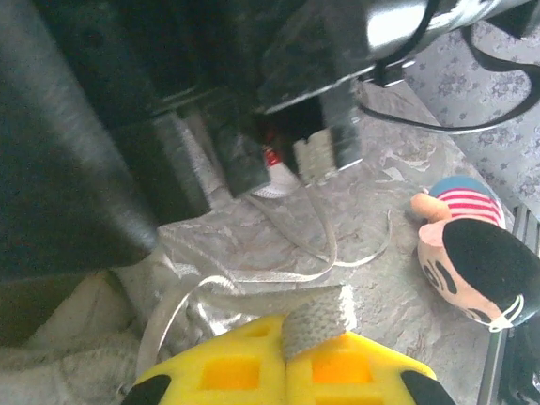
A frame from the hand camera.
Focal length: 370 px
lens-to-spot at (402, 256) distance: 378 millimeters.
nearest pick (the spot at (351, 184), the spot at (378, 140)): The spot at (351, 184).
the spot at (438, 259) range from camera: 333 millimeters.
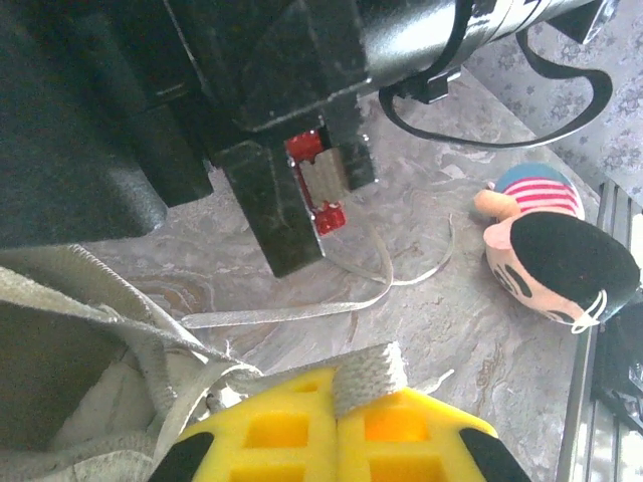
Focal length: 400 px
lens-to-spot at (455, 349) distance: 313 millimeters.
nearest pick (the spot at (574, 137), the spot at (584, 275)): The spot at (584, 275).
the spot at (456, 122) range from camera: 487 millimeters.
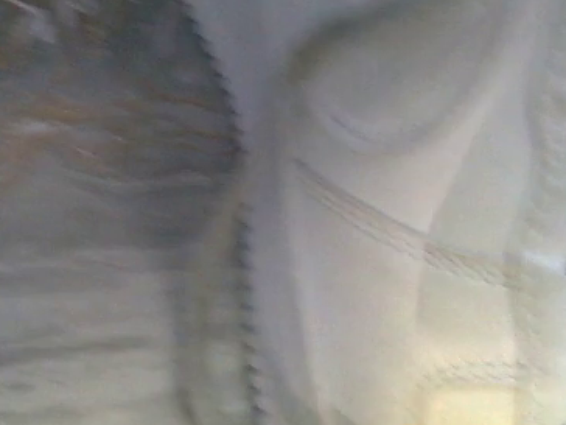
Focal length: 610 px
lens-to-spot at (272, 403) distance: 138 millimeters.
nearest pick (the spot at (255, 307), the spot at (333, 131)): The spot at (333, 131).
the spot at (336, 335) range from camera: 118 millimeters.
